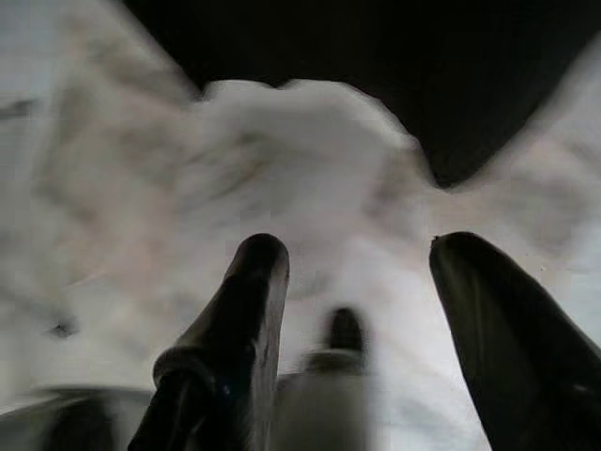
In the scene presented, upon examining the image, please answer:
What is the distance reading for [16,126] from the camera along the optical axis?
830mm

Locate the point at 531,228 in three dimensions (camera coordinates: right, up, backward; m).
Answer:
(0.364, -0.010, -0.594)

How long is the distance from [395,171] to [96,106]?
644 mm

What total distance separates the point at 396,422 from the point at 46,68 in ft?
3.26

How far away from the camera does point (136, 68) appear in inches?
31.45

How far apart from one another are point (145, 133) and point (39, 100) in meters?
0.26

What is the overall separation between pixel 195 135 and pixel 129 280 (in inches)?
12.66

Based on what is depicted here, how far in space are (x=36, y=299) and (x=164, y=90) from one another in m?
0.51

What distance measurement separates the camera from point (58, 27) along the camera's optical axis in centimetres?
83.2

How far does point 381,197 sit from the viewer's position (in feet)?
2.11

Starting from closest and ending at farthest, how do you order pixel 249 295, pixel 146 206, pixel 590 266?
1. pixel 249 295
2. pixel 590 266
3. pixel 146 206

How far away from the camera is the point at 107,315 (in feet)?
2.47

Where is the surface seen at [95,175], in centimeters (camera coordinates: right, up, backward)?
(-43.7, 10.0, -79.8)

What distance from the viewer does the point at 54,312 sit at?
774 mm

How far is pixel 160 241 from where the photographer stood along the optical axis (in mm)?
758

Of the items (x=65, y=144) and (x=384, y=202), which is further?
(x=65, y=144)

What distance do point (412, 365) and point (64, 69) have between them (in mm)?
920

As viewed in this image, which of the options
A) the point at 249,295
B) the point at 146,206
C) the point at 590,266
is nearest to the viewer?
the point at 249,295

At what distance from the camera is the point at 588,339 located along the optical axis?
0.209 feet

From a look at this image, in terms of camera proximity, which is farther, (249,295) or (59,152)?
(59,152)

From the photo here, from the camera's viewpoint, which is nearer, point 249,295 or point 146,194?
point 249,295

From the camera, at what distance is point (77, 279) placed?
0.78 m

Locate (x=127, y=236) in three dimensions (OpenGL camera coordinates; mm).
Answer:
(-357, -29, -772)
